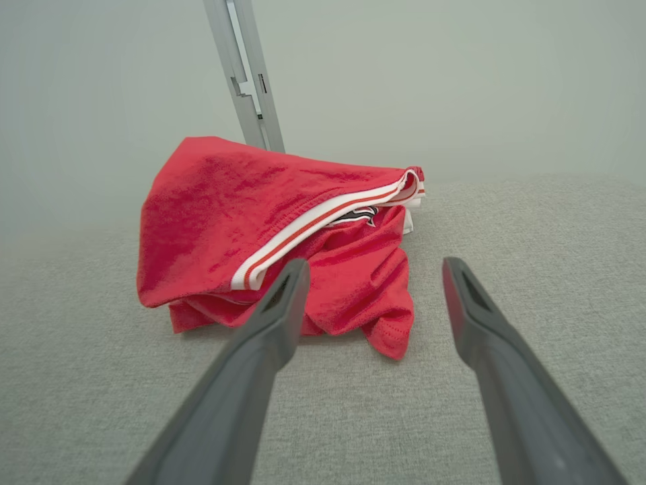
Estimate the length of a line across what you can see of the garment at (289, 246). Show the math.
Physical size ≈ 18.0 cm
Opposite edges: (140, 228), (408, 261)
Apparent size = sqrt((408 - 140)^2 + (261 - 228)^2) = 270 px
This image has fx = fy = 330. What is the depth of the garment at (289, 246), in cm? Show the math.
Depth = focal length * physical size / apparent size = 330 * 18.0 / 270 = 22.0 cm
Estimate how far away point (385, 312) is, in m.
0.217
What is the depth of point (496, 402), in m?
0.070
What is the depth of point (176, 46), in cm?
61.1
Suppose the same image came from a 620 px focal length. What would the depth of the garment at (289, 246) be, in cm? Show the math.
Depth = focal length * physical size / apparent size = 620 * 18.0 / 270 = 41.3 cm
